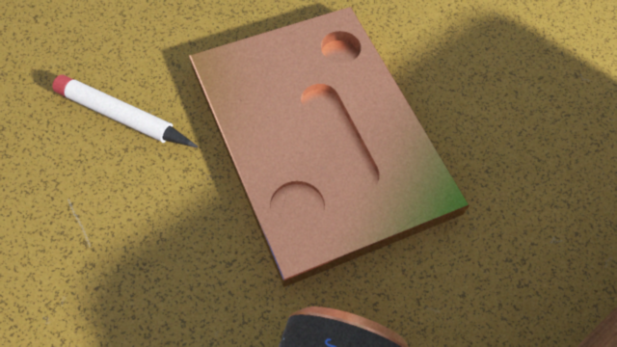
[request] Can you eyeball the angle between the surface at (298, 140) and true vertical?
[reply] ~90°
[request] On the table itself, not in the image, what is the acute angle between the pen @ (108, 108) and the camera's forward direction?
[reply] ~69°
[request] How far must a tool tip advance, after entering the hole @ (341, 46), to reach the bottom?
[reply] ~0.8cm
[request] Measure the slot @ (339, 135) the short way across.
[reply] ~2.1cm
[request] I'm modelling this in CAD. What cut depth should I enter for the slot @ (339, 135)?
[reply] ~0.5cm
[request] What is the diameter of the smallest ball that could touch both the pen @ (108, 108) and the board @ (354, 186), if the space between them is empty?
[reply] ~1.3cm
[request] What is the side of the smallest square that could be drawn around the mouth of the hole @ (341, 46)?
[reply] ~2.3cm
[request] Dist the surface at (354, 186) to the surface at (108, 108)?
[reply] ~13.4cm
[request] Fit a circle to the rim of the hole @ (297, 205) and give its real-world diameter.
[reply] ~2.7cm
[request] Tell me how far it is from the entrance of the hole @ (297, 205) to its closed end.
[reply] ~0.3cm
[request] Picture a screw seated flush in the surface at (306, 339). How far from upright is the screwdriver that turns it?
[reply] ~38°
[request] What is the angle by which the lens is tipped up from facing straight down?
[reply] ~27°
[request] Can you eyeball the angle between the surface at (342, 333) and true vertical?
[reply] ~82°
